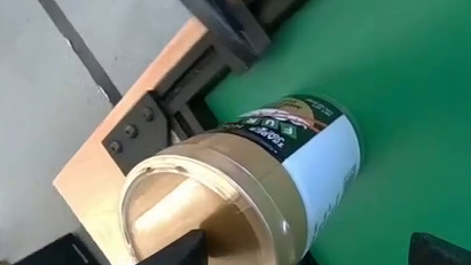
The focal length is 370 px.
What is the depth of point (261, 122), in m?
0.136
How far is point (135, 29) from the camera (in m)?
1.261
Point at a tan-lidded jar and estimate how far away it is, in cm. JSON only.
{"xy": [232, 186], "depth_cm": 10.2}
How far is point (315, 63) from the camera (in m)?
0.187
